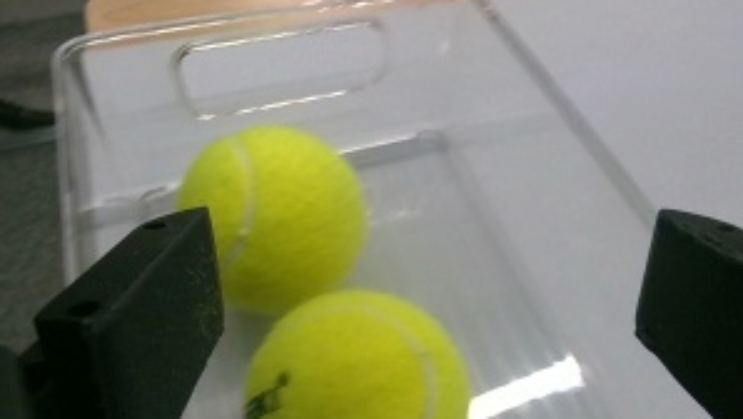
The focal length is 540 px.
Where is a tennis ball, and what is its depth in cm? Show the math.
Pixel: (357, 385)
Edges: (245, 409), (467, 409)
Size in pixels = 467 − 245 = 222 px
Actual size ≈ 6.3 cm
Distance = focal length × actual size ÷ size in pixels = 540 × 6.3 ÷ 222 = 15.3 cm
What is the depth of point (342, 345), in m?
0.149
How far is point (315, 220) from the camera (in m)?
0.184
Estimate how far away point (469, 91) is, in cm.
29.8
